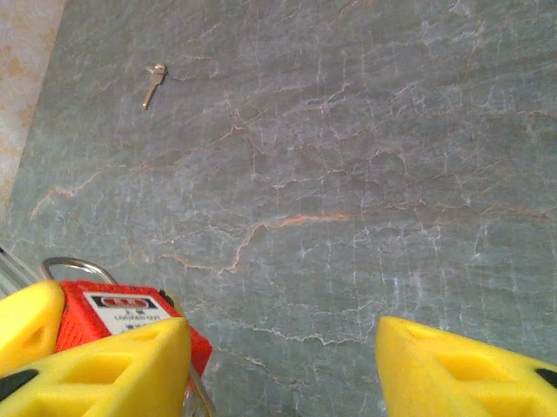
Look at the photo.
If this photo were printed and then turned round through a half circle, which side would the small key located at (159, 71) be on, right or left?
Answer: right
Assuming the small key located at (159, 71) and the lock located at (105, 308) were identical in real size, which would cover more pixels, the lock located at (105, 308) or the small key located at (159, 71)?
Answer: the lock
Suppose a depth sensor's output is colored so far things are bright and near things are dark. Which of the small key located at (159, 71) or the lock located at (105, 308) shows up darker?
Answer: the lock
